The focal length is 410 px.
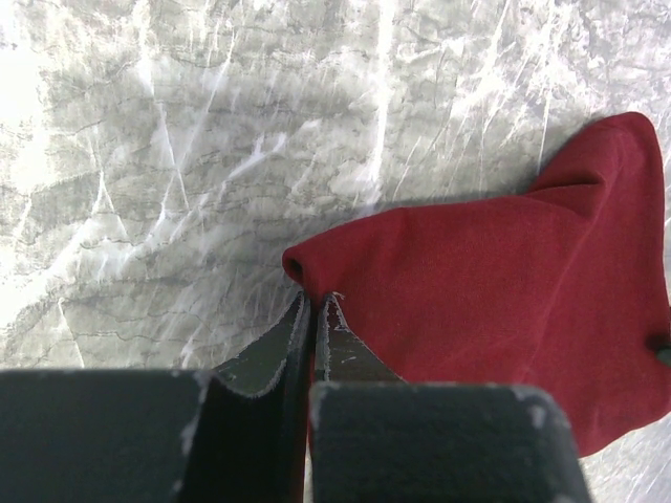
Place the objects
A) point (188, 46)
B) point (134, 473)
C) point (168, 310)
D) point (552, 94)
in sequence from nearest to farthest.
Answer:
1. point (134, 473)
2. point (188, 46)
3. point (168, 310)
4. point (552, 94)

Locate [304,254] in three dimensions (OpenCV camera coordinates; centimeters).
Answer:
(-1.1, 0.0, 14.8)

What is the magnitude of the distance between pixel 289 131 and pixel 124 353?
4.09 inches

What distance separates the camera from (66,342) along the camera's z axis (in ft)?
0.461

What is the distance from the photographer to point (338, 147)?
0.169 meters

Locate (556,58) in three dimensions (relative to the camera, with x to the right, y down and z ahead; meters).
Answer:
(0.117, -0.103, 0.213)

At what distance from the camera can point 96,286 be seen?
14.0 centimetres

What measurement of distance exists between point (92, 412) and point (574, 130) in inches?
10.69

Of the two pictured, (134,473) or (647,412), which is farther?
(647,412)

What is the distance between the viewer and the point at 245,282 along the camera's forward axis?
16.6 cm

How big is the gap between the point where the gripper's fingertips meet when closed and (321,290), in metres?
0.005

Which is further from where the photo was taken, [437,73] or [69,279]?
[437,73]

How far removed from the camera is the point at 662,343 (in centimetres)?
26.4

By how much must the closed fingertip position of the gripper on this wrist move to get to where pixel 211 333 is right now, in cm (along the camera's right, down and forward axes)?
(-4.3, 1.4, 1.5)

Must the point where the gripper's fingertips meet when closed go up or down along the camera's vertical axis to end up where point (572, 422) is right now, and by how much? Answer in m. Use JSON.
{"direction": "down", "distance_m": 0.092}

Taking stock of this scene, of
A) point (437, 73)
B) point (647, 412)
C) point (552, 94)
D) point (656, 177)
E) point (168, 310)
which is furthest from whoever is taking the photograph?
point (647, 412)

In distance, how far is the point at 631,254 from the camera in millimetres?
252

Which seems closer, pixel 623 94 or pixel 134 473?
pixel 134 473

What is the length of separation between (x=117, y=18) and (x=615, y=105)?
0.269 m

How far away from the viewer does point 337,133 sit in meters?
0.167

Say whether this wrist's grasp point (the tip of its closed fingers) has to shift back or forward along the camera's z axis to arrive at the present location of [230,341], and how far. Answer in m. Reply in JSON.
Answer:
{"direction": "forward", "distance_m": 0.020}

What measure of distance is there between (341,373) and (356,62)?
0.130 meters

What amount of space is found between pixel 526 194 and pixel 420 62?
8.6cm

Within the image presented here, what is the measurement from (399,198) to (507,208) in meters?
0.049

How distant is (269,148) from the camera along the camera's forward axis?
15.6cm

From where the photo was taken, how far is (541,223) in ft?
0.618

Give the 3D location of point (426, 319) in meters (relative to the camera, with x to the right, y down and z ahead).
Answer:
(0.039, 0.028, 0.175)
